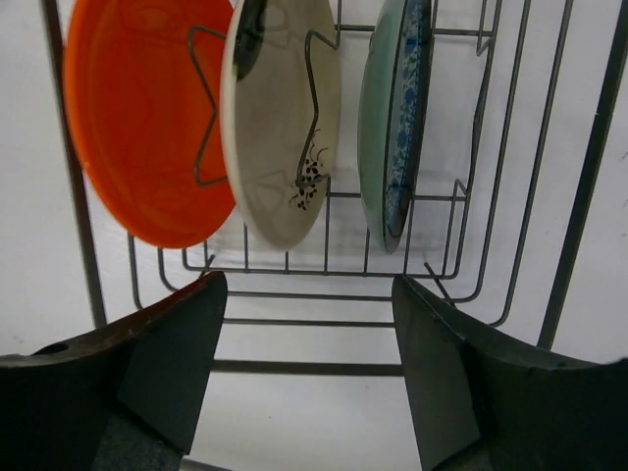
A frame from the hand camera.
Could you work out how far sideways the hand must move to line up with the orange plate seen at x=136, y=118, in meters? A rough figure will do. left by 0.08 m
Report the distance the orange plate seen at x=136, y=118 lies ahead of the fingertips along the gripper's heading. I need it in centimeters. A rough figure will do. 8 cm
